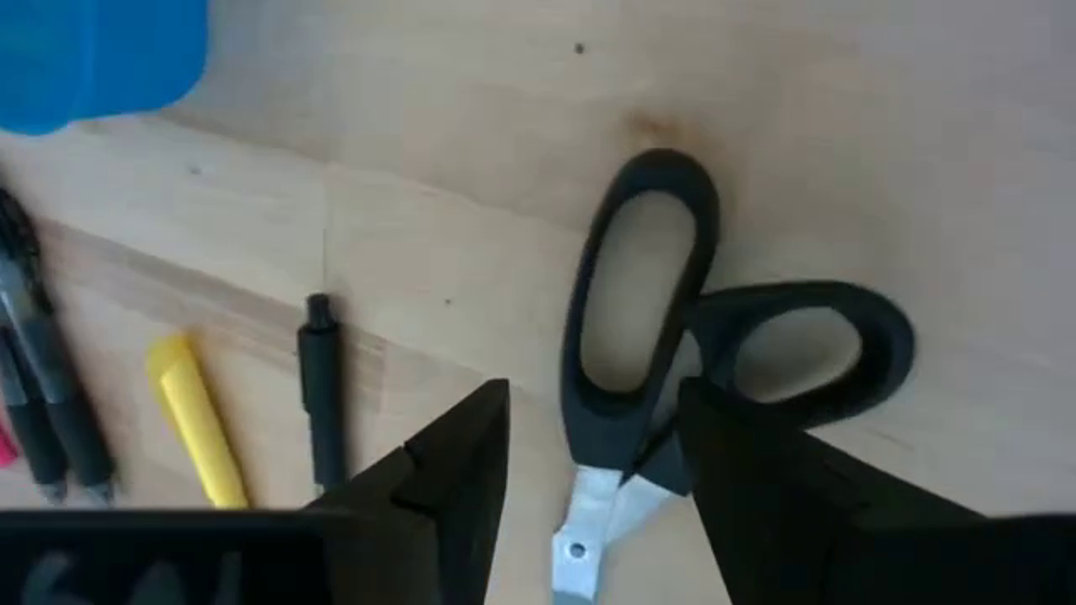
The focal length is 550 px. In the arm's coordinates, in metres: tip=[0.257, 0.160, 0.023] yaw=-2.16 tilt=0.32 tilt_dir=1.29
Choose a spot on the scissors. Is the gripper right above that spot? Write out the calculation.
Scissors: pixel (720, 333)
Where the gripper would land: (619, 332)
Gap right in the image: about 0.022 m
Gap up in the image: about 0.008 m
Image right, in the arm's axes = (cos(yaw), sin(yaw)) = (cos(-2.16), sin(-2.16)) = (-0.556, -0.831)
Image up, in the arm's axes = (-sin(yaw), cos(yaw)) = (0.831, -0.556)
Move = gap right * image right + gap up * image up = 0.022 * (-0.556, -0.831) + 0.008 * (0.831, -0.556) = (-0.006, -0.023) m
New position = tip + move = (0.257, 0.160) + (-0.006, -0.023) = (0.251, 0.137) m
Length of the move = sqrt((-0.006)^2 + (-0.023)^2) = 0.024 m
Lined up (within 0.02 m)? 0.024 >= 0.02, so no
